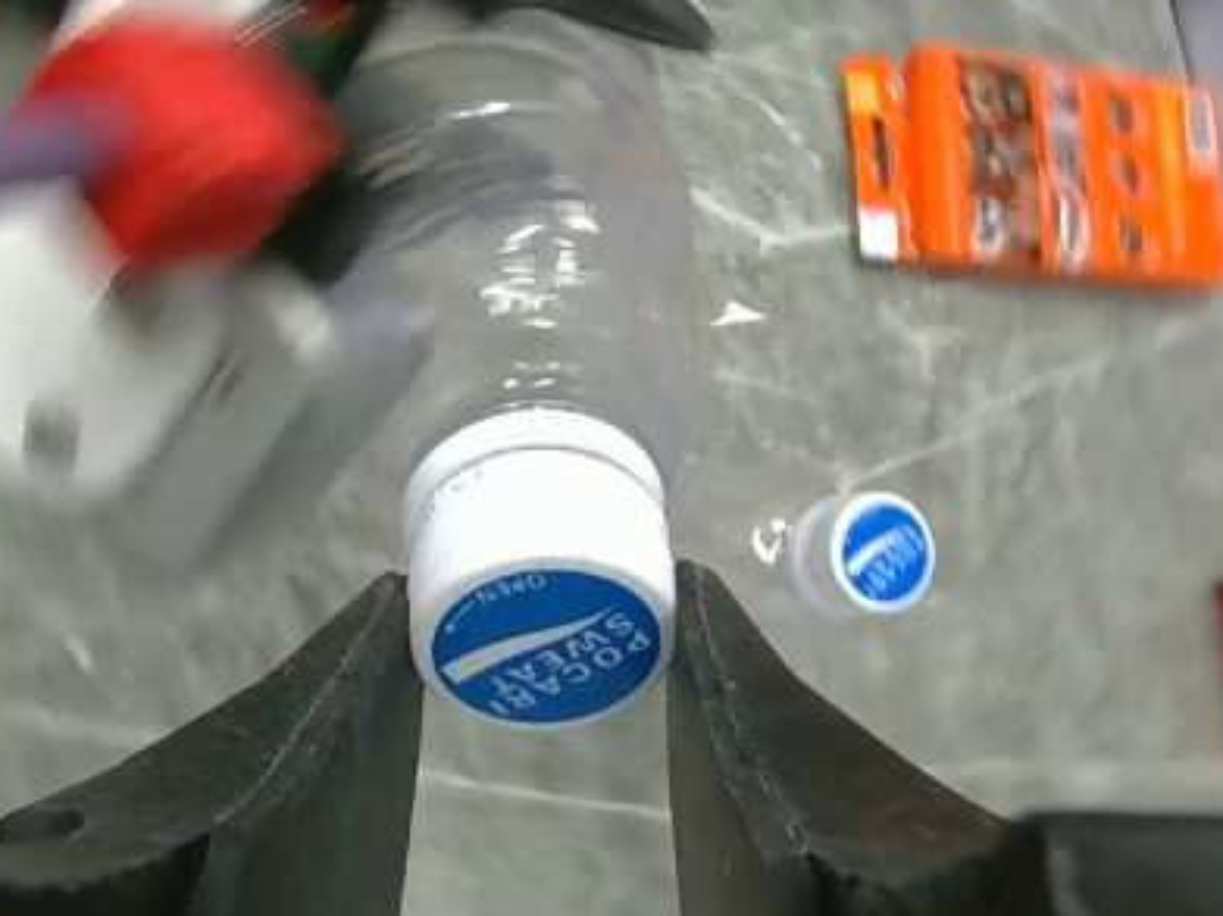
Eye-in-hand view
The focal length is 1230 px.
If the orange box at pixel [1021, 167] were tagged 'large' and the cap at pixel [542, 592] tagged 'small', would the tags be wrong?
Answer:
no
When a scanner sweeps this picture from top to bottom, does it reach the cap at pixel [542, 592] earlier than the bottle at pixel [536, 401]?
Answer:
no
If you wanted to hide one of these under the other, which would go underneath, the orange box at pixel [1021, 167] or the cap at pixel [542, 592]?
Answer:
the cap
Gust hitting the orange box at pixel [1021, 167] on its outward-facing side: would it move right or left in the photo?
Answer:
left
